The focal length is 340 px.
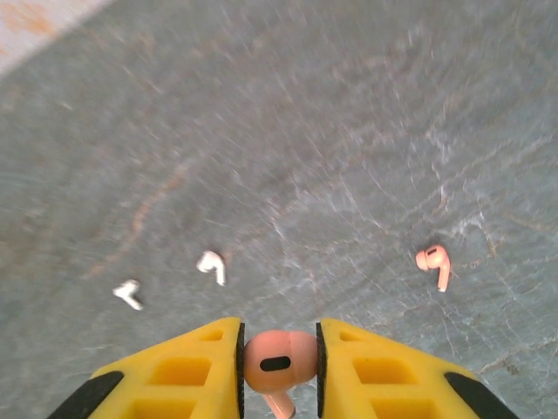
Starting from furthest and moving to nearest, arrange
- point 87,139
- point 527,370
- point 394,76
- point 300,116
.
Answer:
1. point 87,139
2. point 300,116
3. point 394,76
4. point 527,370

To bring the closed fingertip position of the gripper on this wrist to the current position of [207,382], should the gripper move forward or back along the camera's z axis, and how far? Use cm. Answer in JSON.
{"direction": "back", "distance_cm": 3.3}

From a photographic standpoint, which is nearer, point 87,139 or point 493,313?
point 493,313

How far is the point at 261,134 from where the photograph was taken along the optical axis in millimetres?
317

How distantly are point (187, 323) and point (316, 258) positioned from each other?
5.67 inches

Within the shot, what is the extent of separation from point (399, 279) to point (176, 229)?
21.6cm

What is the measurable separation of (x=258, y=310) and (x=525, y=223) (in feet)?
0.72

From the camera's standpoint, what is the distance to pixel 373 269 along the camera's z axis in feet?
0.89

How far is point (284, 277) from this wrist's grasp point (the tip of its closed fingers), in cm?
20.5

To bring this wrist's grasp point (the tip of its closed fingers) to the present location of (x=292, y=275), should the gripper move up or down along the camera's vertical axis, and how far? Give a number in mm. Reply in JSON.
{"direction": "down", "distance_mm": 24}

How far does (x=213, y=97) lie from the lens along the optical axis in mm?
341

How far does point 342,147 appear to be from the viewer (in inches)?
11.36

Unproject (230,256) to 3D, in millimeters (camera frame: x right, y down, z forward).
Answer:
(-48, 46, 318)

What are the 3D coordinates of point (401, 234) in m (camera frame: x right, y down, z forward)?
(0.093, 0.022, 0.265)

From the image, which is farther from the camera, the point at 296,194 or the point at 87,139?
the point at 87,139

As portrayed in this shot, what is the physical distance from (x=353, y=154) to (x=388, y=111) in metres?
0.04

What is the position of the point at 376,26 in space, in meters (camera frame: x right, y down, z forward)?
(0.079, -0.153, 0.287)

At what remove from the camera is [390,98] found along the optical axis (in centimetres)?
27.7

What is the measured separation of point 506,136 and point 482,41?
0.08 metres

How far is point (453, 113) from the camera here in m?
0.26

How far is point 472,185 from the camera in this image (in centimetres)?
25.0

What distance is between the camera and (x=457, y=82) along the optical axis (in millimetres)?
260

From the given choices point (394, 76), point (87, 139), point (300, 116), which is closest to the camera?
point (394, 76)

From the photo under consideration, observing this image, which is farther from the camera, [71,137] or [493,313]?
[71,137]

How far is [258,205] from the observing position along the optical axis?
31.2cm

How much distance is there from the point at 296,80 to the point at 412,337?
235 mm

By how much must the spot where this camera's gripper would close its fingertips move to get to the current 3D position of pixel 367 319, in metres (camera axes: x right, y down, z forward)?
(0.067, 0.054, 0.176)
